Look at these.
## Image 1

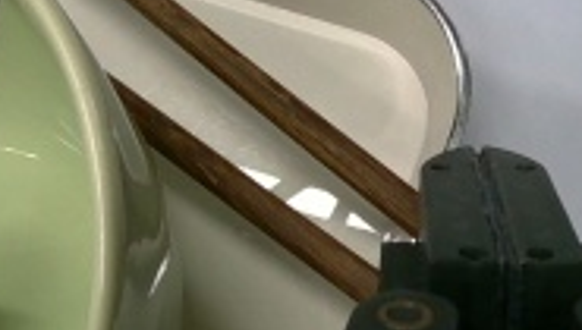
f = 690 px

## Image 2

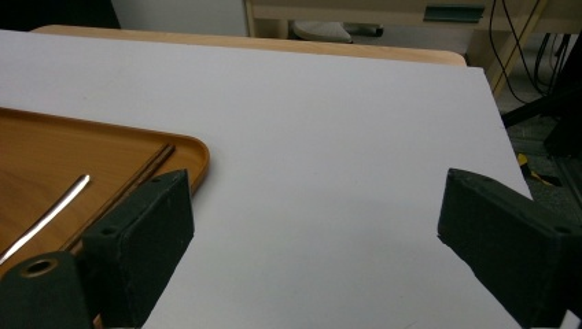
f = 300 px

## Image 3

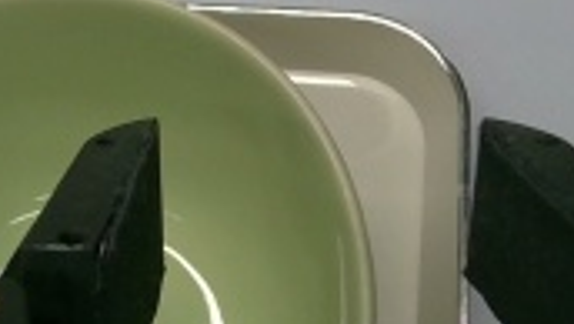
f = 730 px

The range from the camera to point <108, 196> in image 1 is 80 mm.
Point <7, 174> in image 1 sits 144 mm from the camera.
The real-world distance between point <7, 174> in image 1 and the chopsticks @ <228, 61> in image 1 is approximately 48 mm.
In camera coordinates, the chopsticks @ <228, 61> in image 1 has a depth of 154 mm.
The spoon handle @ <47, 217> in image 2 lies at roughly 210 mm from the camera.
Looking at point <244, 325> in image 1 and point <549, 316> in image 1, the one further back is point <244, 325> in image 1.
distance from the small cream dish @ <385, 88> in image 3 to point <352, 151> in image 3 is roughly 21 mm
